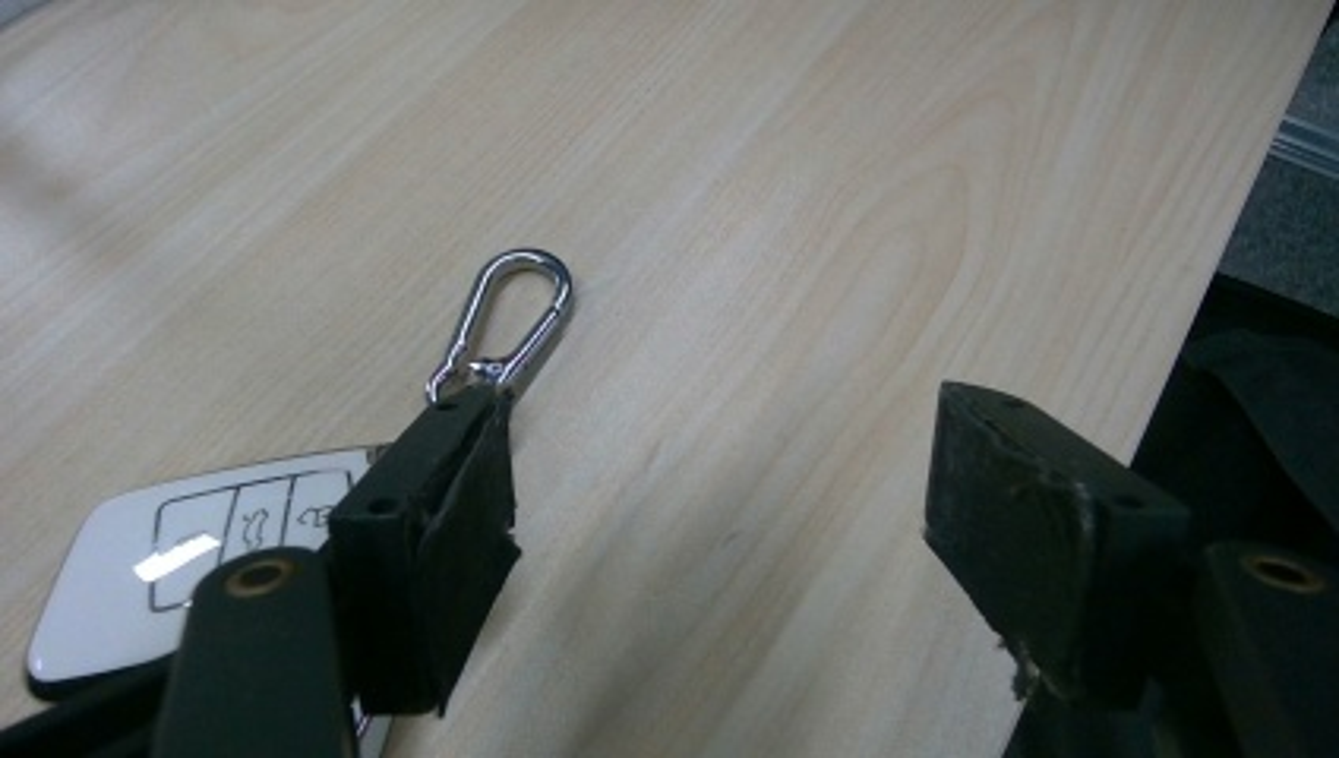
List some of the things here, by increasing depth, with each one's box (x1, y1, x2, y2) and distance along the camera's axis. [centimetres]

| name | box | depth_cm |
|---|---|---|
| white car key fob | [28, 448, 376, 695] | 11.0 |
| silver metal carabiner | [426, 250, 575, 407] | 14.6 |

